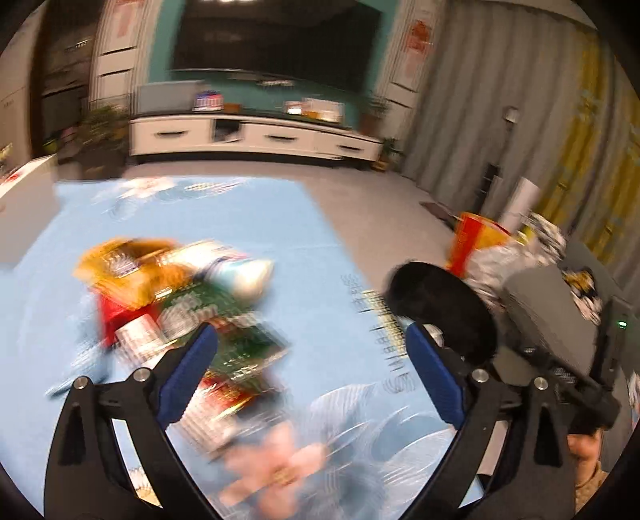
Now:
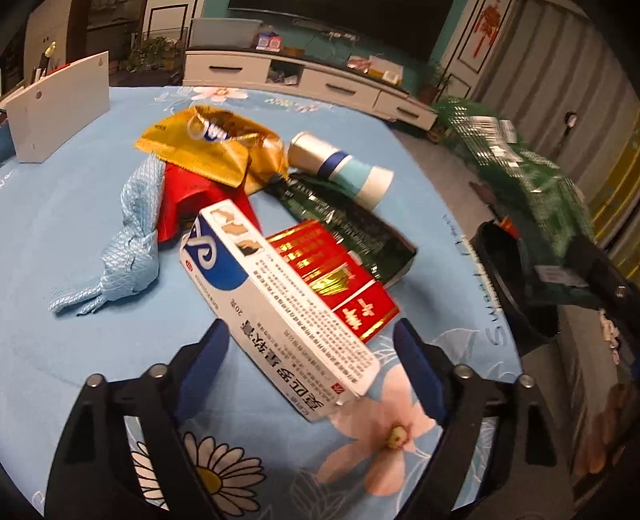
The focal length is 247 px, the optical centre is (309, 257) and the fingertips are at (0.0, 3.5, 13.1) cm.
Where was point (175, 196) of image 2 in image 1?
[106, 317]
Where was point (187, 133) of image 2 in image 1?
[104, 269]
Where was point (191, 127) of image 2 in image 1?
[104, 264]
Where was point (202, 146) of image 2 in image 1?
[116, 278]
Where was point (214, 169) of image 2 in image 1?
[125, 296]
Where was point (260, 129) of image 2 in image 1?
[162, 245]
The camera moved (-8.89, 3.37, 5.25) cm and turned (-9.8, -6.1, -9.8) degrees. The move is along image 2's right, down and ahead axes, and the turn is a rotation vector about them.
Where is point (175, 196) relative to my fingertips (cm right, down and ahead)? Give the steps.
Match in image 1: (106, 317)
Lens distortion: too large to triangulate
Depth by eye ≈ 14.2 cm
Right of the camera ≈ -8.9 cm
Down from the camera ≈ -4.0 cm
From the fingertips = (right, down, depth) - fingertips = (-8.9, -4.0, 14.2) - (0.0, 3.5, 13.1) = (-8.9, -7.5, 1.1) cm
Between the fingers? no
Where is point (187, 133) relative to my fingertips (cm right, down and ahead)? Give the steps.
Match in image 1: (104, 269)
Lens distortion: too large to triangulate
Depth by eye ≈ 14.5 cm
Right of the camera ≈ -8.8 cm
Down from the camera ≈ -8.9 cm
From the fingertips = (right, down, depth) - fingertips = (-8.8, -8.9, 14.5) - (0.0, 3.5, 13.1) = (-8.8, -12.4, 1.4) cm
Between the fingers? no
